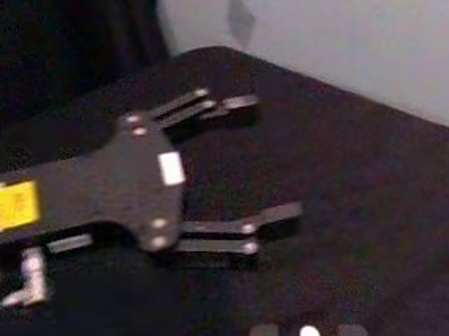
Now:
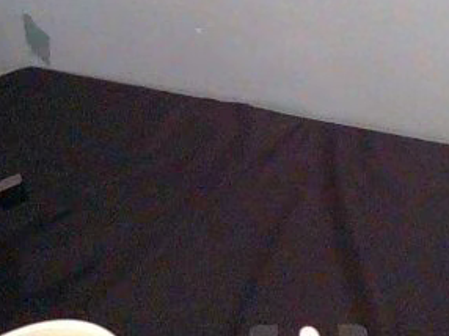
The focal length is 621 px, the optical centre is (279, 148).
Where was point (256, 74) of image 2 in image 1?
out of view
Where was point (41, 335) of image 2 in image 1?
out of view
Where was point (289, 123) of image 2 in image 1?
out of view
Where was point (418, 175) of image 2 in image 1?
out of view
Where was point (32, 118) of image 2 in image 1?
hidden
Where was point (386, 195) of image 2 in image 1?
out of view
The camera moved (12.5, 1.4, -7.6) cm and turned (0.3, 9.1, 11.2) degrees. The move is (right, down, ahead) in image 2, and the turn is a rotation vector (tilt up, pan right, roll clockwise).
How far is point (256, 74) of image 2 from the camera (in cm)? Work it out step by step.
Same point in image 1: out of view, so can't triangulate
Depth ~ 57.8 cm
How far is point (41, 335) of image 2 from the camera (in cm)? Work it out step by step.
Same point in image 1: out of view, so can't triangulate
Depth ~ 32.0 cm
